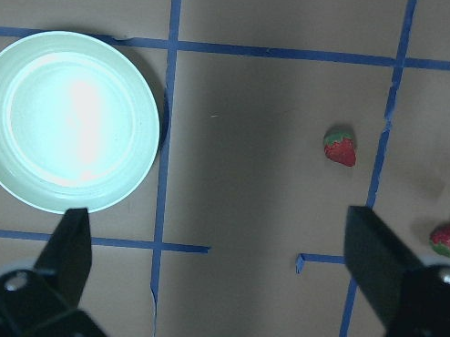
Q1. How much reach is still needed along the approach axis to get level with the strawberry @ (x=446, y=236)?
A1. That'd be 11.7in.

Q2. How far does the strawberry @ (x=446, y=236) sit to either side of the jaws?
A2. Probably 10.8in to the right.

